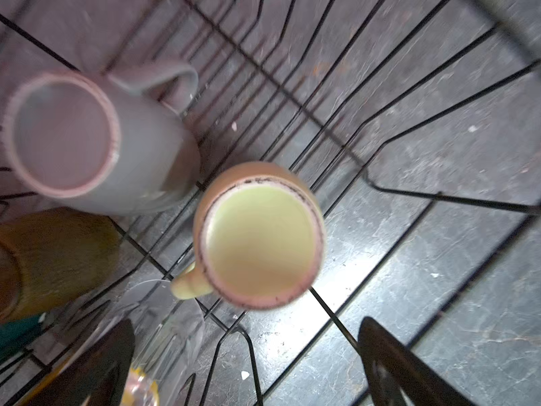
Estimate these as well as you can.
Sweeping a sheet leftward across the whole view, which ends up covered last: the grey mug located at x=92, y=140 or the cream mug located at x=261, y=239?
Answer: The grey mug.
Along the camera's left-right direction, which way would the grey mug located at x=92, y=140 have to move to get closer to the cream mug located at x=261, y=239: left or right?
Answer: Right.
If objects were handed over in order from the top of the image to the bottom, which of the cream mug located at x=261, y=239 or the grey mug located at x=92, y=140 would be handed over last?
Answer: The cream mug.
